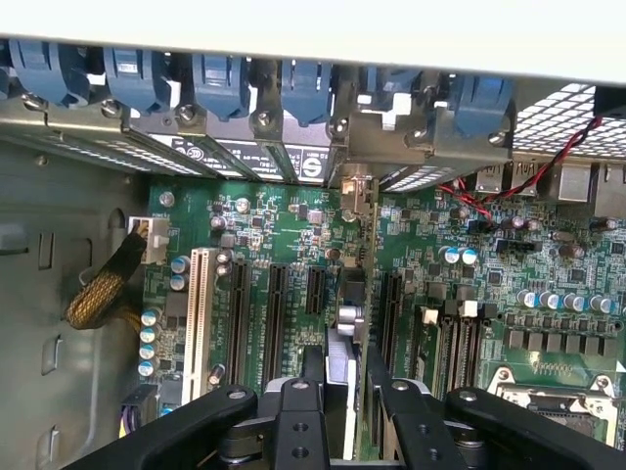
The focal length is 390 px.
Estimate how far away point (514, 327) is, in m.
0.21
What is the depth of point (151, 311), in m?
0.21
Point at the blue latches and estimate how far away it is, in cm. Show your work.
Location: (220, 83)
Opposite edges: (195, 88), (246, 85)
Size in the image = √((246 - 195)² + (88 - 85)²) = 51 px
Real size ≈ 1.2 cm
Distance from the camera = focal length · real size / size in the image = 390 · 1.2 / 51 = 9.2 cm
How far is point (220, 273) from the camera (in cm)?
20.4
